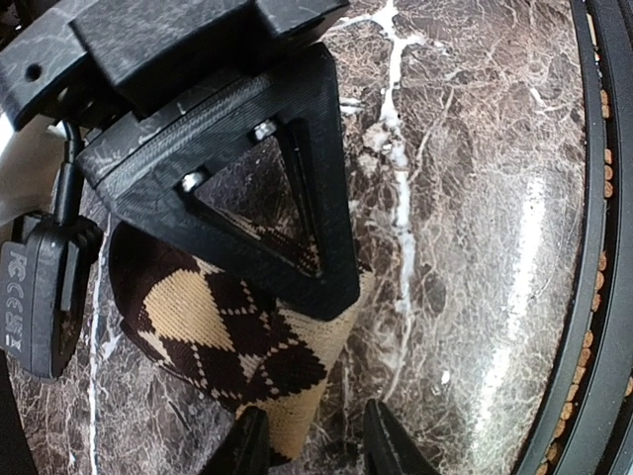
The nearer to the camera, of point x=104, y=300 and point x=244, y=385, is point x=244, y=385.
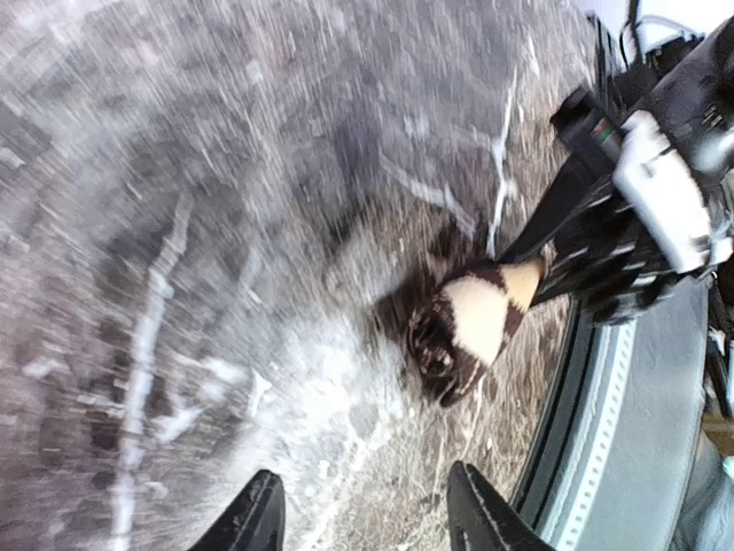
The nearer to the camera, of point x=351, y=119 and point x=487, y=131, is point x=351, y=119.
